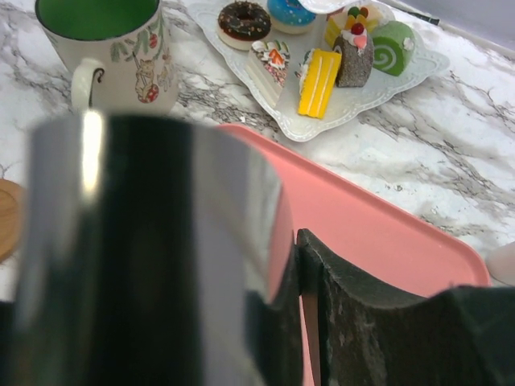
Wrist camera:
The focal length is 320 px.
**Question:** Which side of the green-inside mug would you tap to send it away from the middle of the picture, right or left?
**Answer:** Right.

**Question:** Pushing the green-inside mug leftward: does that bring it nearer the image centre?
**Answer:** No.

